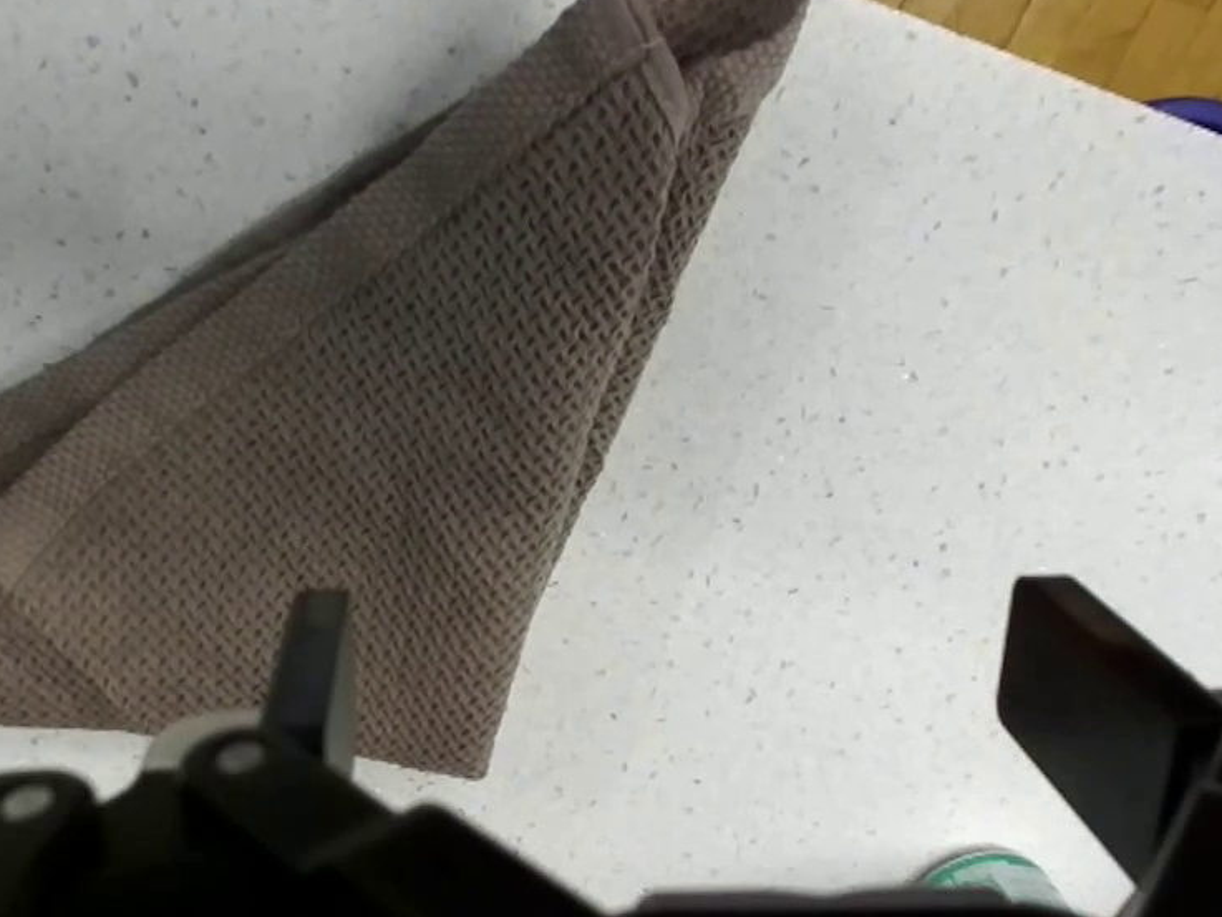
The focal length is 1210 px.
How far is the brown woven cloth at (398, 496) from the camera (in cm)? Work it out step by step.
Physical size ≈ 14.2 cm
Edges: (240, 243), (511, 677)
Apparent size = √((511 - 240)² + (677 - 243)²) = 512 px
Depth = focal length × physical size / apparent size = 1210 × 14.2 / 512 = 33.6 cm
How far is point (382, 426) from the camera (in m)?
0.326
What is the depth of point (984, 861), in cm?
43.9
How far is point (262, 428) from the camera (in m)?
0.332
